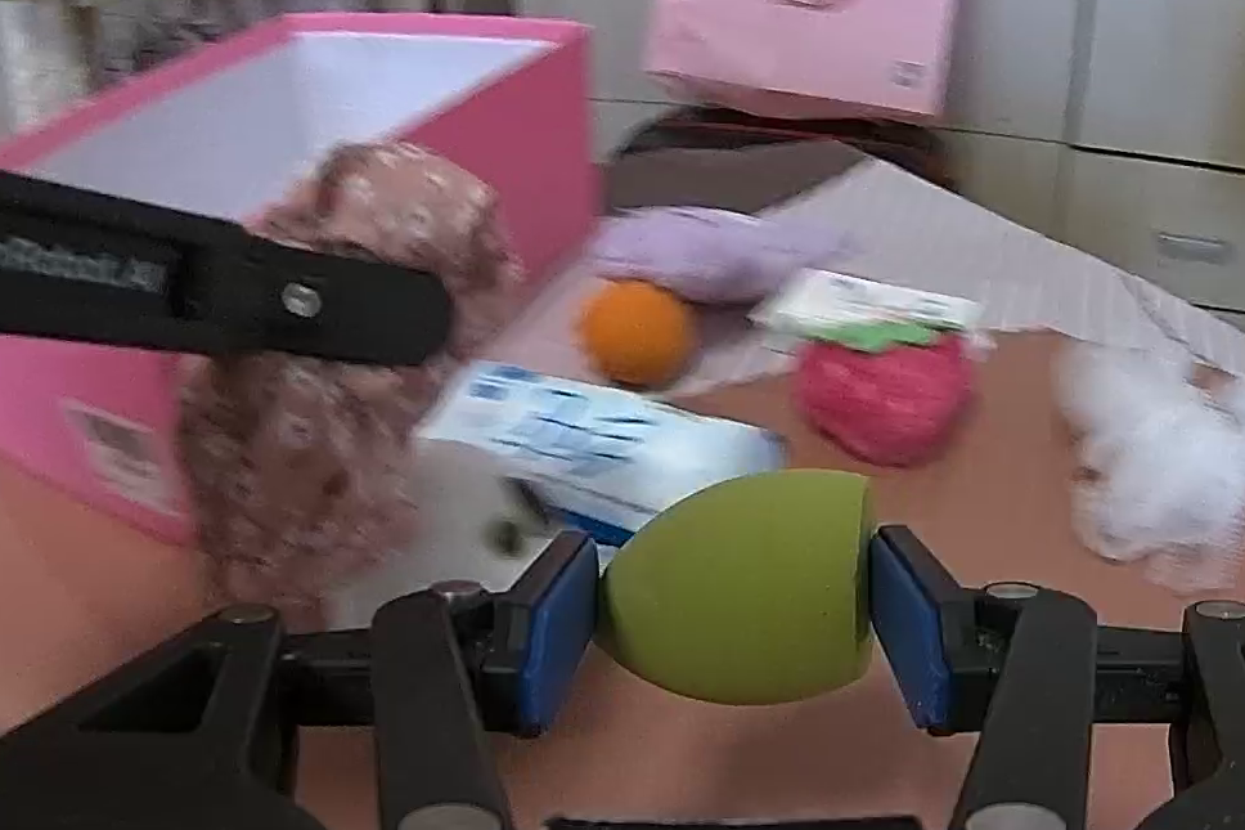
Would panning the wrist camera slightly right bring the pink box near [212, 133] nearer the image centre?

no

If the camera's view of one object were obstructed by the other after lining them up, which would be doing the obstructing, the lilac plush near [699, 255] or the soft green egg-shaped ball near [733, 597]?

the soft green egg-shaped ball

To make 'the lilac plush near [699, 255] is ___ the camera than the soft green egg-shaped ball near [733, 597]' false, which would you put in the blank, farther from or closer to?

closer to

